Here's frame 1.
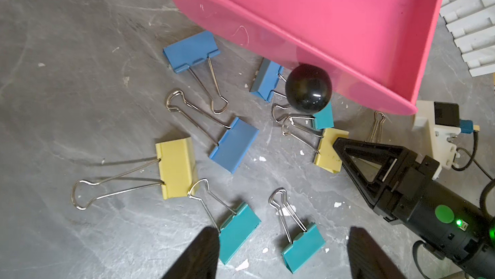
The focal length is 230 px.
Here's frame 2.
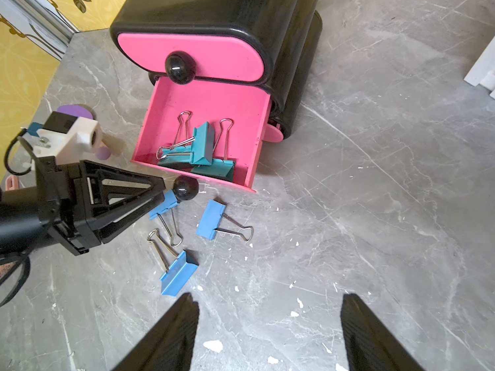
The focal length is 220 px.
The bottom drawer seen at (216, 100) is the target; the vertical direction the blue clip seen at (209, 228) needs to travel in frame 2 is up.
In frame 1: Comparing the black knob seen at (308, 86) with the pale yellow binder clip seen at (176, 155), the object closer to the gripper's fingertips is the black knob.
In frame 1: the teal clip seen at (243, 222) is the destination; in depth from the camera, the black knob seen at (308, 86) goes farther
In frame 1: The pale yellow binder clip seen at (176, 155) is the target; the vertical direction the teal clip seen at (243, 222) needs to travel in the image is up.
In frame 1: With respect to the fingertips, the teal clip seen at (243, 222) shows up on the left side of the frame.
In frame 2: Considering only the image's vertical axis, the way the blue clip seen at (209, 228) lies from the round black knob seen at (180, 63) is down.
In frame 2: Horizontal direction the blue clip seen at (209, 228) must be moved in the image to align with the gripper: right.
